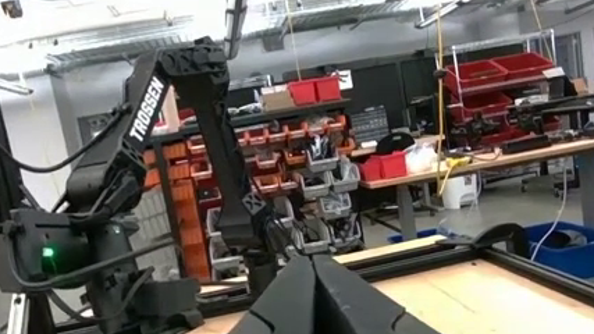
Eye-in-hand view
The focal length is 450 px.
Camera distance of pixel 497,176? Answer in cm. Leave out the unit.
486.4
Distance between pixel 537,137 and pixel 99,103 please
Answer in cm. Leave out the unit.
421.8
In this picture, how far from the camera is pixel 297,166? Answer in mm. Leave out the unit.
2338
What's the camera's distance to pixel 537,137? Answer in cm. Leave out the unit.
270.4
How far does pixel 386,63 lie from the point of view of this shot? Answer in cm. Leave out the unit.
488.6
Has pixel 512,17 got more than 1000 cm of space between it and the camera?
No
